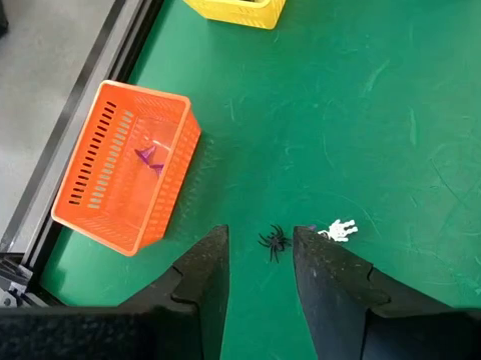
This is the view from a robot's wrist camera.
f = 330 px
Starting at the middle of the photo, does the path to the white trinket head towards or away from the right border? Towards
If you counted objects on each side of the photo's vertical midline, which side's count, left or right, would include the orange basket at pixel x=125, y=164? Left
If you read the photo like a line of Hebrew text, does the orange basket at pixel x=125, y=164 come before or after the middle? After
